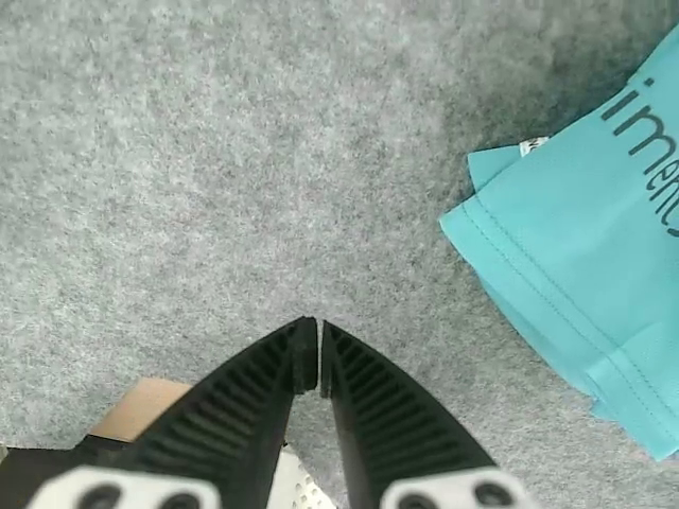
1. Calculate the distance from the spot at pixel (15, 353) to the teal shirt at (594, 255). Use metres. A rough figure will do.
0.27
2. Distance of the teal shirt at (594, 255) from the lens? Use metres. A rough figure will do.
0.18
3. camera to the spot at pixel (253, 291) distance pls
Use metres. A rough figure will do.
0.22
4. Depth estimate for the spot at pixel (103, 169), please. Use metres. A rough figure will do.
0.19
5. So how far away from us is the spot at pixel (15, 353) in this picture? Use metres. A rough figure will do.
0.24
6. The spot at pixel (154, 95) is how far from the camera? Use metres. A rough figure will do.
0.18
